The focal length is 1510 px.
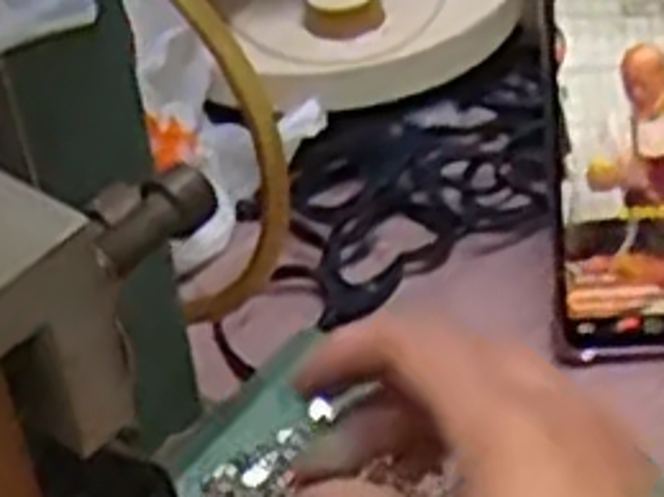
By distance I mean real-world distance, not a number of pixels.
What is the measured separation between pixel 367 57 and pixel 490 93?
87 mm

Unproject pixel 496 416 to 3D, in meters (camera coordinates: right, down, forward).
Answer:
(0.040, 0.041, 0.371)

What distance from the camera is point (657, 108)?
0.597 metres

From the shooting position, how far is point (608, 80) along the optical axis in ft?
1.942

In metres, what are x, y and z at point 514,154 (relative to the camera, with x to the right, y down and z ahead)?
(0.084, -0.043, 0.698)

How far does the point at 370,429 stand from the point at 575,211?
22.4 centimetres

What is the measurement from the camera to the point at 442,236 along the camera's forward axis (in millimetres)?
677

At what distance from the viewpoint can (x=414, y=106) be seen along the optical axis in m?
0.730

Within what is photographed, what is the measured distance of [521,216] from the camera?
0.691 m

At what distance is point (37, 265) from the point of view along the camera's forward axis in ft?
0.737

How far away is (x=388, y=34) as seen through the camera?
719 millimetres

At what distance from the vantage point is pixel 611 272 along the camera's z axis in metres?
0.616

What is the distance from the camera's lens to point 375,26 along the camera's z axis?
719 mm

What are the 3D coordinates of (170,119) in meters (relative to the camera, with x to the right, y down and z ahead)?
(-0.068, -0.055, 0.637)
